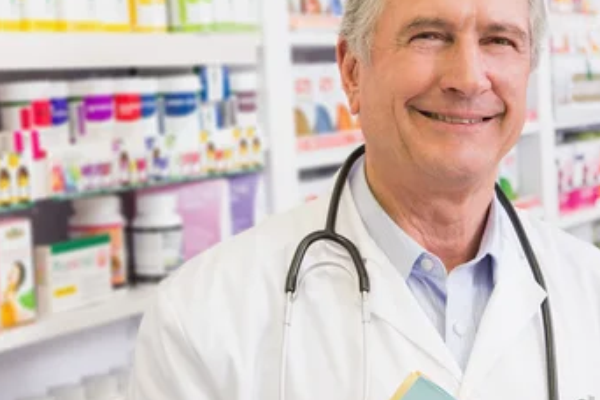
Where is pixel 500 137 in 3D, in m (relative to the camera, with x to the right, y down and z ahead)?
(0.31, -0.09, 1.84)

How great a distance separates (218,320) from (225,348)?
47 millimetres

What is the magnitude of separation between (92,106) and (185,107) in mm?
243

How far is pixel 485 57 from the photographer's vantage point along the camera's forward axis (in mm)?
1806

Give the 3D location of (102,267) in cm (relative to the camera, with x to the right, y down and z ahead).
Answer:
(-42, 14, 253)

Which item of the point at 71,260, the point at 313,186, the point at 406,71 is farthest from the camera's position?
the point at 313,186

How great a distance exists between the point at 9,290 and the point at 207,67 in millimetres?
710

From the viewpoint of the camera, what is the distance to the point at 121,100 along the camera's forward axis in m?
2.51

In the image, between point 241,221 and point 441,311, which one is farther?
point 241,221

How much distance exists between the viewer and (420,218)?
1.92 metres

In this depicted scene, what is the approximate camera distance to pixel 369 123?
73.8 inches

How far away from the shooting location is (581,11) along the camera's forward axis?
4622 millimetres

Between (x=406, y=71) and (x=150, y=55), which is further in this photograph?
(x=150, y=55)

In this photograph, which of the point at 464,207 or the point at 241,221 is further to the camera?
the point at 241,221

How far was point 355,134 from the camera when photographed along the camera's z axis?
3222 mm

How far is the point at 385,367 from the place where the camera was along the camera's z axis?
1790 mm

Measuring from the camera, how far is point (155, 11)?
260 cm

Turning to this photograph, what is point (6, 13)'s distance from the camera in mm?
2266

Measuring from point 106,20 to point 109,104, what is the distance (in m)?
0.17

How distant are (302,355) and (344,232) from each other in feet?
0.75

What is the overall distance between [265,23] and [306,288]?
44.9 inches

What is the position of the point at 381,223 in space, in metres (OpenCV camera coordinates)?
(0.13, 0.04, 1.92)

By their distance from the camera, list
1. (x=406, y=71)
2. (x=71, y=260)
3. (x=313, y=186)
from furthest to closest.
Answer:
(x=313, y=186), (x=71, y=260), (x=406, y=71)
